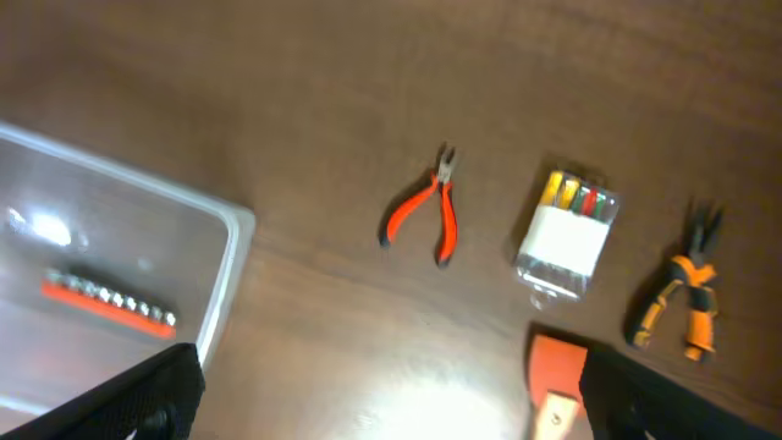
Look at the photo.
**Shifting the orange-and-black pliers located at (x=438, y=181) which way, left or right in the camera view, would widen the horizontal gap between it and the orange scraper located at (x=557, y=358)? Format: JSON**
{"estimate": "left"}

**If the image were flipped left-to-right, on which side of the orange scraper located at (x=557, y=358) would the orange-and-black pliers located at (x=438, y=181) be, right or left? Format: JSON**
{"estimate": "right"}

